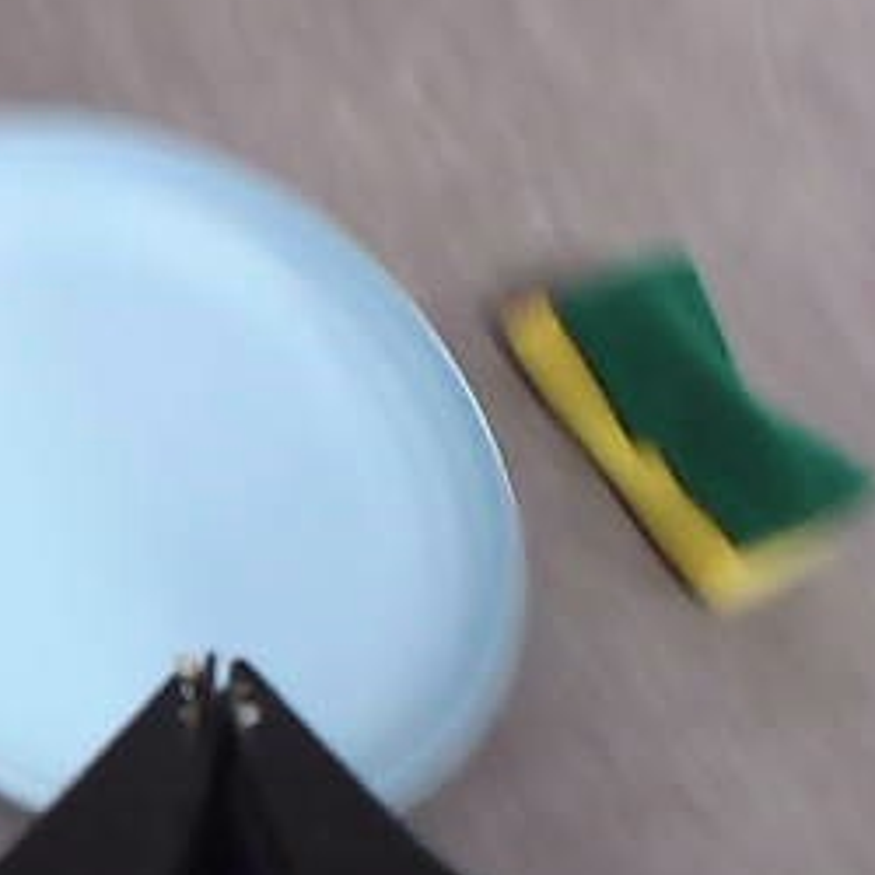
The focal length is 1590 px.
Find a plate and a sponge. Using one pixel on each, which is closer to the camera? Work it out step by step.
Plate: at (120, 442), depth ≈ 40.1 cm
Sponge: at (694, 428), depth ≈ 45.4 cm
Compare the depths: 40.1 < 45.4
Answer: plate
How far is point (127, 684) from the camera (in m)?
0.363
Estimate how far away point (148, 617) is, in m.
0.376
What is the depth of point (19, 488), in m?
0.380
